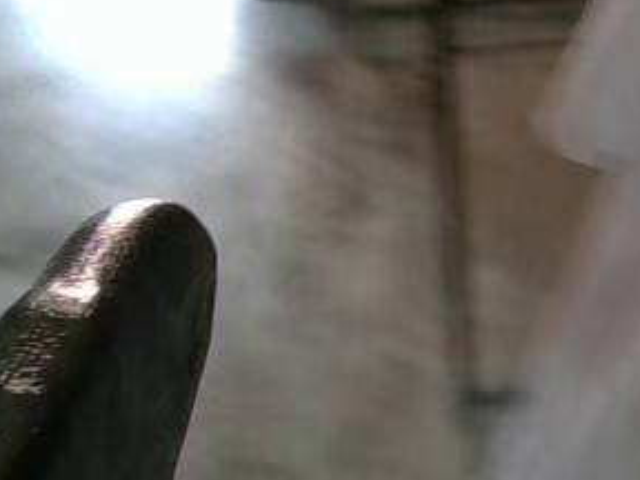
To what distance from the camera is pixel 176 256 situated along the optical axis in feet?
0.300

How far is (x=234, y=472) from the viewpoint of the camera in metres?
0.883

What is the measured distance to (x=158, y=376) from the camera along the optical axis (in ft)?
0.279

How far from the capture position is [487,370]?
3.065 feet

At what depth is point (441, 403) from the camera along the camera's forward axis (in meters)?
0.914

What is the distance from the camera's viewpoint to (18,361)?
0.232 ft

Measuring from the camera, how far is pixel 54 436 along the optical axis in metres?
0.065

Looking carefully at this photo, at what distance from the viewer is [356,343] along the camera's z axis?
38.15 inches

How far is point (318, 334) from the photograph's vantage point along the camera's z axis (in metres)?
0.981
